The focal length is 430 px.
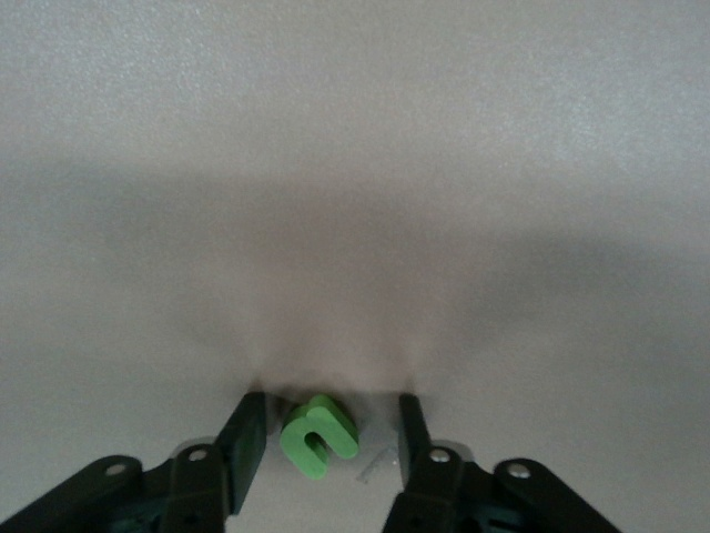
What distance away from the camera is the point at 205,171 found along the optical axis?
0.439ft

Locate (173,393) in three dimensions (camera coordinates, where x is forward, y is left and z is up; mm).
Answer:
(152, 66, -43)

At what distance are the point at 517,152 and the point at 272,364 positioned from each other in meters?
0.107

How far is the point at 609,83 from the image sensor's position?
0.425ft

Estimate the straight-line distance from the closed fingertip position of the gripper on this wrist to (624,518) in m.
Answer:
0.120

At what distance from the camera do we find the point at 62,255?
139 millimetres

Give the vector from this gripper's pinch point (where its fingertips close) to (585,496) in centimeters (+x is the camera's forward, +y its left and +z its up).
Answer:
(0.1, -9.8, -2.5)

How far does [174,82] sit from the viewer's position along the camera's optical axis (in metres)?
0.127

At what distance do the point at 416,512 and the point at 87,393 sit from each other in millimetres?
126

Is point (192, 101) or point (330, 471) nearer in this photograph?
point (192, 101)

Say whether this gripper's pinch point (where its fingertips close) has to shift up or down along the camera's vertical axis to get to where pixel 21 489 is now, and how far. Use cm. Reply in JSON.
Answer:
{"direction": "down", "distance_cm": 1.9}

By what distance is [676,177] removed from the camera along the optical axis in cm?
13.6

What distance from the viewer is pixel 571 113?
0.131m

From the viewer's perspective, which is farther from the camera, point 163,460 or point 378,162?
point 163,460

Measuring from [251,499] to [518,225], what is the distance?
0.140 metres

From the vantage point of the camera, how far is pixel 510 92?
0.425 feet

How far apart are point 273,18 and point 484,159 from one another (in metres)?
0.075

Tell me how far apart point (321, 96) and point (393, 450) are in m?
0.125

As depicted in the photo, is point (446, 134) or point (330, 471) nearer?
point (446, 134)

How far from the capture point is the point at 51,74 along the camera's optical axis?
12.6 cm

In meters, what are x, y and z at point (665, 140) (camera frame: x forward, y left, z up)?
(0.134, -0.096, 0.041)

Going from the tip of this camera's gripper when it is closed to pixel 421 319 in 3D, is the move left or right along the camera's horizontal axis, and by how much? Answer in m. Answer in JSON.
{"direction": "right", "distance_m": 0.032}

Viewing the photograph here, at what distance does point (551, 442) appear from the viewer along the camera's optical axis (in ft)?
0.521

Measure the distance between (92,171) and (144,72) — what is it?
3.5cm

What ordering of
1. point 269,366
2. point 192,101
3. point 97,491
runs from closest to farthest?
point 97,491 < point 192,101 < point 269,366

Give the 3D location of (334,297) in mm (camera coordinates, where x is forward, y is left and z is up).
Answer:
(144, 8, -9)

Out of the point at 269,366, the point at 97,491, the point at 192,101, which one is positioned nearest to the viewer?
the point at 97,491
